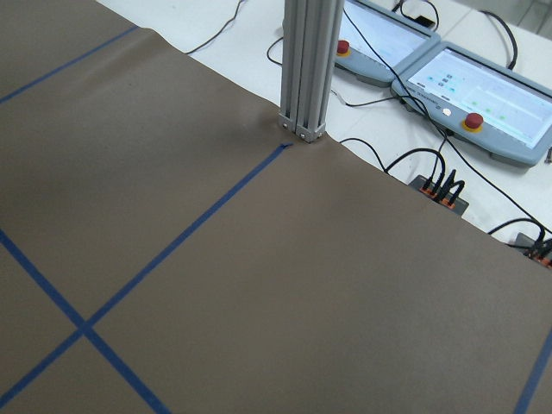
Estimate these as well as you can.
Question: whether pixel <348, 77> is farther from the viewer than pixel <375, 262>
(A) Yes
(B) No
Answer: A

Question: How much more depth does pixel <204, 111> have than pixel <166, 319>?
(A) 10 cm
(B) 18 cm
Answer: B

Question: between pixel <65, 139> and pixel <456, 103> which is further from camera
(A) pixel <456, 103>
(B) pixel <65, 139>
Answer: A

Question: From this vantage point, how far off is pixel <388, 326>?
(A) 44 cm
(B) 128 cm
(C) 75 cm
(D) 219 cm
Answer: A

